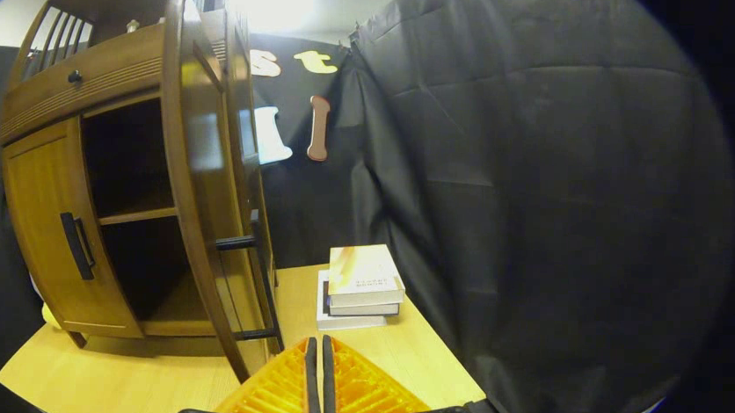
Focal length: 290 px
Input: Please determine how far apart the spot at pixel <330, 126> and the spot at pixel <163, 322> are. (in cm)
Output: About 111.5 cm.
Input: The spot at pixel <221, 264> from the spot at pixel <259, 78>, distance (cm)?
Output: About 121.2 cm.
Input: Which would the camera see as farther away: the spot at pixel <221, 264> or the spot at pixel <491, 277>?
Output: The spot at pixel <491, 277>.
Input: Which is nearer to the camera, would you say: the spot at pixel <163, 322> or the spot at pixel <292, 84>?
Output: The spot at pixel <163, 322>.
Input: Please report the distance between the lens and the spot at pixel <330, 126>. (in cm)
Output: About 125.6 cm.
